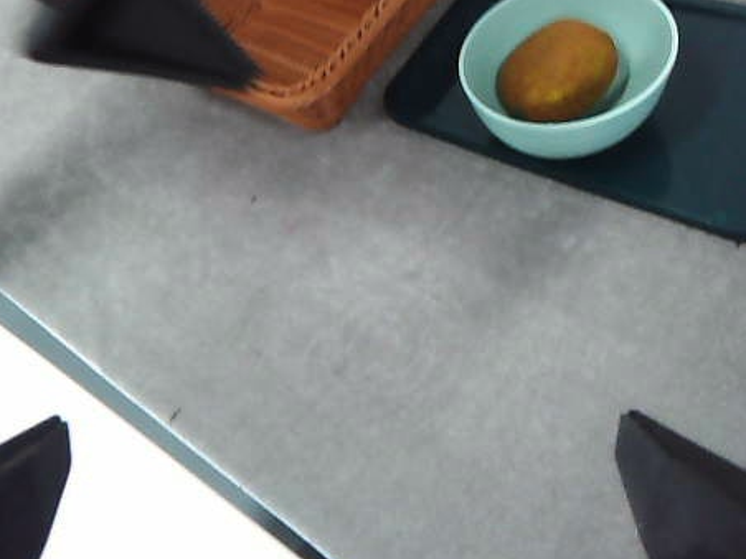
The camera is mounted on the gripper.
* **offset from gripper axis to the golden oval fruit at x=560, y=70:** Right by 12.7 cm and up by 1.7 cm.
* **offset from gripper axis to the bowl at x=639, y=45:** Right by 17.7 cm and up by 2.9 cm.
